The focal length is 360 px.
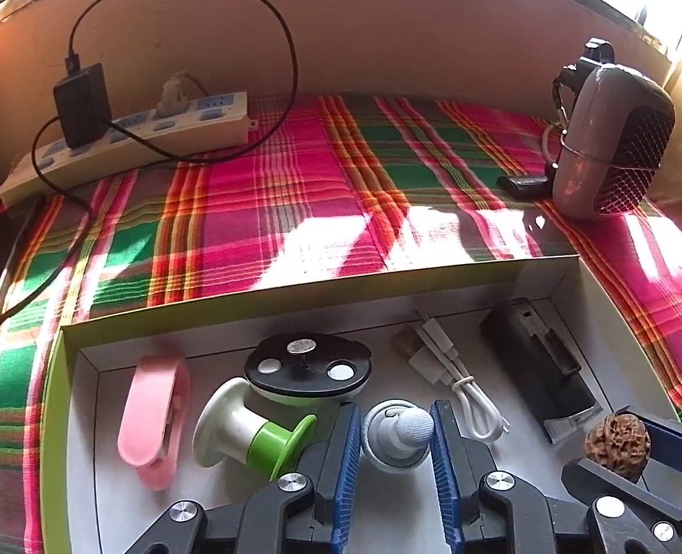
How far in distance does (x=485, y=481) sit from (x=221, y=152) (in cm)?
28.4

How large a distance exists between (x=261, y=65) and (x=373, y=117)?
0.455 feet

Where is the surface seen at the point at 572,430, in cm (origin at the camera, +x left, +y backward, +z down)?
(-9.0, -11.2, 5.9)

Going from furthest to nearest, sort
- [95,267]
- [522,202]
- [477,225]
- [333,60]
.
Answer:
[333,60], [522,202], [477,225], [95,267]

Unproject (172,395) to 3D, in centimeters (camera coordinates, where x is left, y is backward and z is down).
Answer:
(6.2, -11.5, 4.0)

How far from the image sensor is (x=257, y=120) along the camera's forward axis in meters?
0.32

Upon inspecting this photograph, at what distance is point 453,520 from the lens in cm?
6.3

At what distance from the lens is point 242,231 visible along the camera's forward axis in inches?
7.99

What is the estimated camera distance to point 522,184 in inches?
10.08

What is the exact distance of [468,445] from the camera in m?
0.09

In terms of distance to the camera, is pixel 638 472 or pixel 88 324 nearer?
pixel 638 472

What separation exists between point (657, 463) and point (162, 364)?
0.22m

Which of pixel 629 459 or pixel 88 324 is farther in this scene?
pixel 88 324

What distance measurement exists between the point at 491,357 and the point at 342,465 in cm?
9.8

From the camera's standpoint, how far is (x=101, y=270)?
181mm

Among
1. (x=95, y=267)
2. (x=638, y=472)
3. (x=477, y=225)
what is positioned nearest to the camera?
(x=638, y=472)

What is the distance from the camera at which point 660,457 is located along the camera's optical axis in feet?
0.29

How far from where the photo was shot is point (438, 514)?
106mm

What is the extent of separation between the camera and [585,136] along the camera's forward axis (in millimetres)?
195

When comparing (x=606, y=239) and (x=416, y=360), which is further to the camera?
(x=606, y=239)

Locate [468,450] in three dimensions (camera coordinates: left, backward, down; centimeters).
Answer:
(-3.4, -8.6, 4.7)

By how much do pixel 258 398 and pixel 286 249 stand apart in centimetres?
8.8

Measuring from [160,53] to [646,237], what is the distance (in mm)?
517
